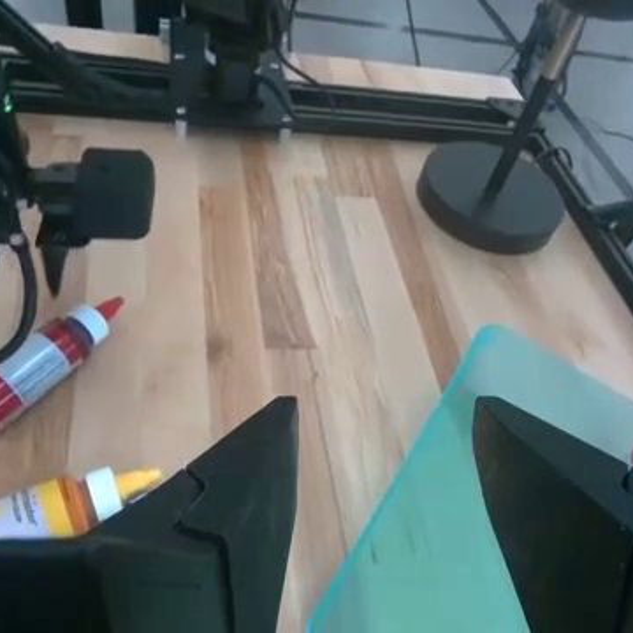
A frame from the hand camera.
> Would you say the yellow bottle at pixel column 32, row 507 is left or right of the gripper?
Left
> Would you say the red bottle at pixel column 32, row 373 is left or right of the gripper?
Left
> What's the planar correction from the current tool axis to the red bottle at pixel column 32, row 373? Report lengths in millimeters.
195 millimeters left, 98 millimeters down
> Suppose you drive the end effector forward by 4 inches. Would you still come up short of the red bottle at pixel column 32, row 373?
Yes
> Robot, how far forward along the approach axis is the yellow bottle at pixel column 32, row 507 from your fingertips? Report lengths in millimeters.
About 146 millimeters
